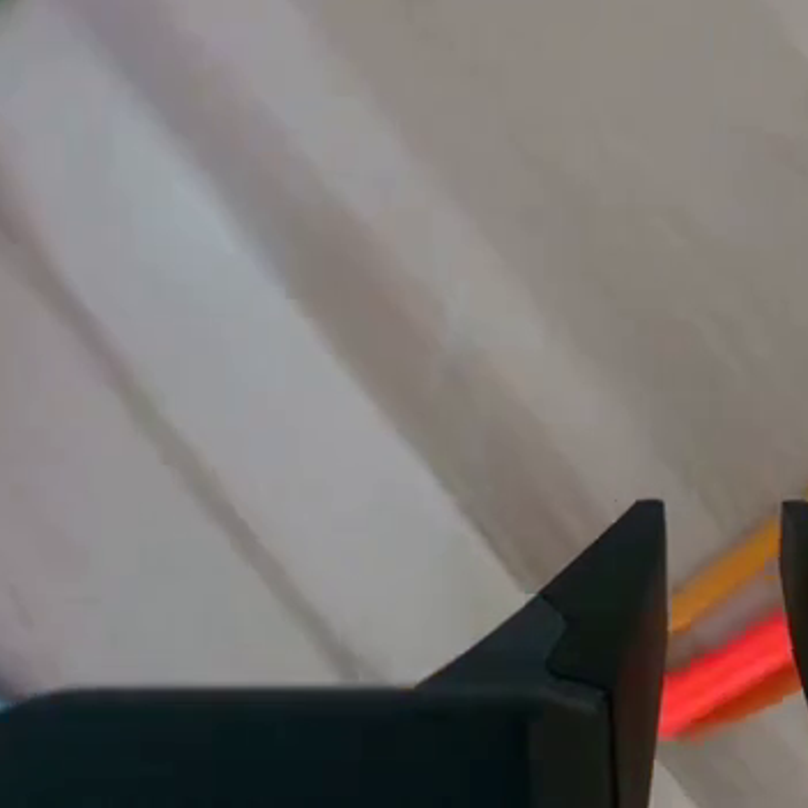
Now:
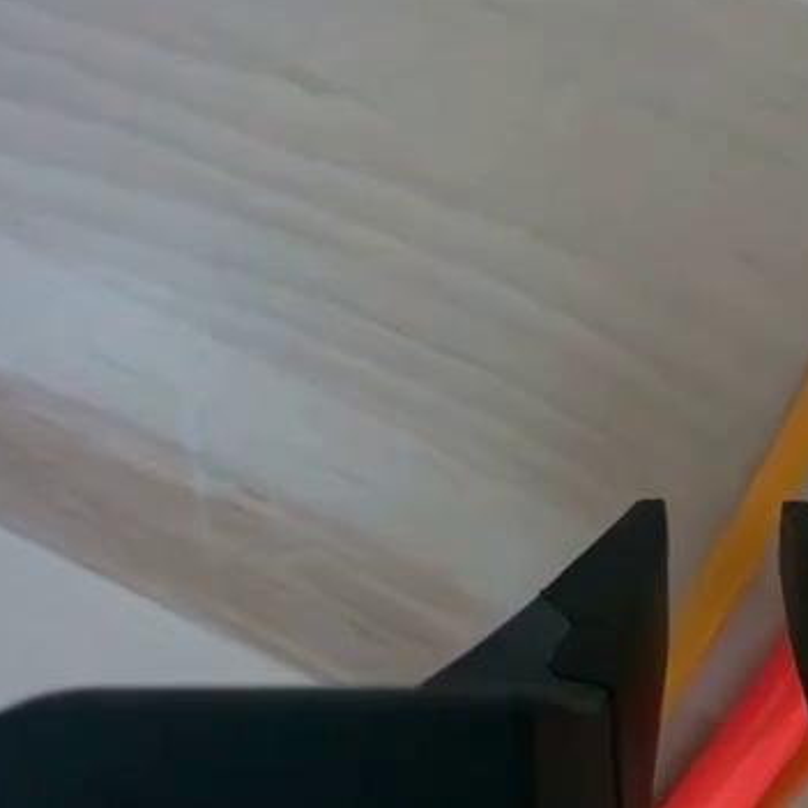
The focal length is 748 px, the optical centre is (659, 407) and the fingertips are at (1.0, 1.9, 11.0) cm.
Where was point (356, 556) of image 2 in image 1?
[528, 437]
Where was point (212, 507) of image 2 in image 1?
[448, 359]
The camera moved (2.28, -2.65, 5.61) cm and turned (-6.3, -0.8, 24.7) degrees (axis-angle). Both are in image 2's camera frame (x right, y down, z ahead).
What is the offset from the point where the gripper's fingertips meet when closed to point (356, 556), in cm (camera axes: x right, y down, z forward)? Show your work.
Same point in image 1: (528, 437)
Lens distortion: small
Without the rotation = (528, 437) rotated by (6.3, 0.8, -24.7) degrees = (546, 407)
Disparity in x = 546 - 356 = 190 px
Pixels from centre = 546 - 659 = -113 px
Depth = (focal length * move right - pixels from centre * move ahead) / disparity = (748 * 2.28 - (-113) * 5.61) / 190 = (1705.44 - (-633.93)) / 190 = 2339.37 / 190 = 12.3 cm
Right of the camera = (x - centre x) * depth / focal length = (356 - 659) * 12.3 / 748 = -5.0 cm
Down from the camera = (y - centre y) * depth / focal length = (556 - 407) * 12.3 / 748 = 2.5 cm
Offset = (right, down, depth) - fingertips = (-5.0, 2.5, 12.3) - (1.0, 1.9, 11.0) = (-6.0, 0.6, 1.3) cm
Would closing now pinch that exact spot? no
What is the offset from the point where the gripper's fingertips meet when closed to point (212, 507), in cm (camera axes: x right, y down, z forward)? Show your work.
Same point in image 1: (448, 359)
Lens distortion: small
Without the rotation = (448, 359) rotated by (6.3, 0.8, -24.7) degrees = (439, 370)
Disparity in x = 439 - 212 = 227 px
Pixels from centre = 439 - 659 = -220 px
Depth = (focal length * move right - pixels from centre * move ahead) / disparity = (748 * 2.28 - (-220) * 5.61) / 227 = (1705.44 - (-1234.2)) / 227 = 2939.64 / 227 = 12.9 cm
Right of the camera = (x - centre x) * depth / focal length = (212 - 659) * 12.9 / 748 = -7.7 cm
Down from the camera = (y - centre y) * depth / focal length = (507 - 407) * 12.9 / 748 = 1.7 cm
Offset = (right, down, depth) - fingertips = (-7.7, 1.7, 12.9) - (1.0, 1.9, 11.0) = (-8.7, -0.2, 1.9) cm
Would closing now pinch that exact spot? no
